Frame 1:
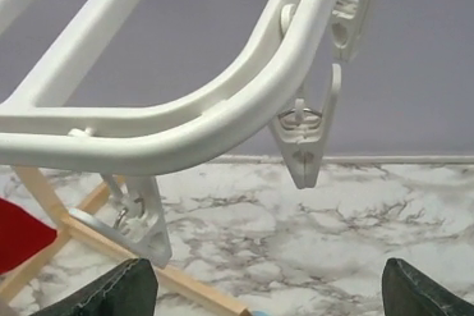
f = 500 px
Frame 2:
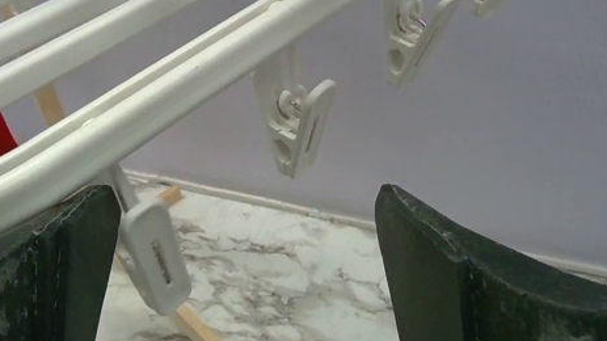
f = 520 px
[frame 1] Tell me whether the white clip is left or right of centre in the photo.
Right
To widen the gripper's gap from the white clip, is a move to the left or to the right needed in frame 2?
Left
